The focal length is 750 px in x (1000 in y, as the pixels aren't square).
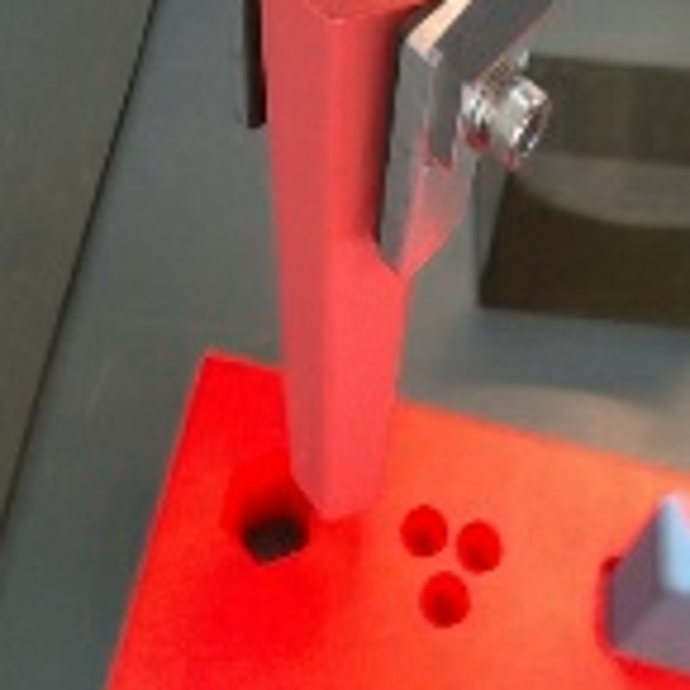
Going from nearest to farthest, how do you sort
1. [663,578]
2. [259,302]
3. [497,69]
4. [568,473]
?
[497,69] < [663,578] < [568,473] < [259,302]

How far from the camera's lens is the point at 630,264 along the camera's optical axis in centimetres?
35.2

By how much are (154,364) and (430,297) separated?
0.141 m

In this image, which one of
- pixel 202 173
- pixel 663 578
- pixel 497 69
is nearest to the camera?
pixel 497 69

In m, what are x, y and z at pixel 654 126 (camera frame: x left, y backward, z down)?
(-0.167, -0.411, -0.089)

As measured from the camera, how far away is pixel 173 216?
399 millimetres

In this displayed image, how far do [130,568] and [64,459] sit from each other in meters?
0.053

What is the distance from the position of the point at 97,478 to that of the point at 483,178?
0.751ft

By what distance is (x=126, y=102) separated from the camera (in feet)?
1.421

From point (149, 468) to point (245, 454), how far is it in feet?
0.236

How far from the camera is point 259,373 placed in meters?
0.304

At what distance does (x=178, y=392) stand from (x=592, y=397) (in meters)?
0.197

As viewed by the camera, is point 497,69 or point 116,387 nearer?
point 497,69

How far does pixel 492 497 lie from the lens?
0.936 feet

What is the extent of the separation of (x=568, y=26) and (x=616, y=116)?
0.084 meters

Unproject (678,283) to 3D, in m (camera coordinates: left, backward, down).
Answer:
(-0.155, -0.357, -0.022)

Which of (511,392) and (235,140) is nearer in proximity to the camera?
(511,392)

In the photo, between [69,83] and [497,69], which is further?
[69,83]

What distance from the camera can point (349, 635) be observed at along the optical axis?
0.263 metres

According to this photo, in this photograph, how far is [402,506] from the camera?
0.282 metres

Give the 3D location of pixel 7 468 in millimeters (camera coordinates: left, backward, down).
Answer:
(151, -325, 42)

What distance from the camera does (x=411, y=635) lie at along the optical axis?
0.263m

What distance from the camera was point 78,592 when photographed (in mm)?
314
